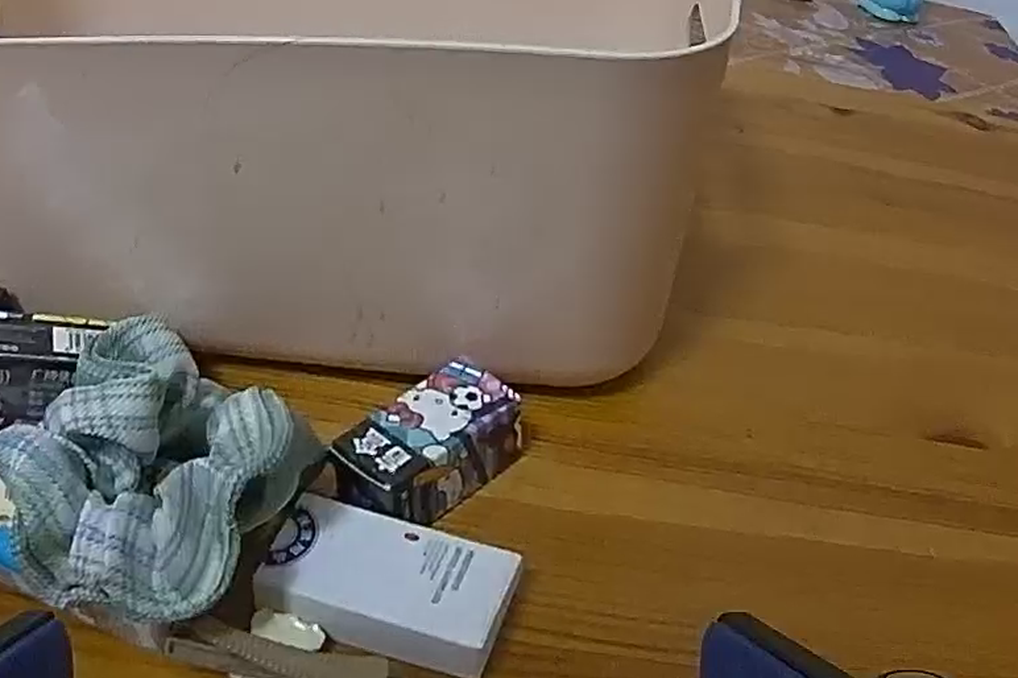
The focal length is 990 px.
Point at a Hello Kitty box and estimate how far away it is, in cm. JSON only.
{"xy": [427, 443], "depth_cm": 25.6}
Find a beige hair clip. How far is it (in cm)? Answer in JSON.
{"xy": [296, 676], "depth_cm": 22.3}
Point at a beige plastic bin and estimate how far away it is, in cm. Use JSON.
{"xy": [273, 180], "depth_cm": 25.1}
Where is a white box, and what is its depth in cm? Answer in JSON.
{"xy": [406, 583], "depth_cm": 23.4}
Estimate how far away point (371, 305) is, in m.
0.281
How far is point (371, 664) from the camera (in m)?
0.219
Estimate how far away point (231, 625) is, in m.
0.231
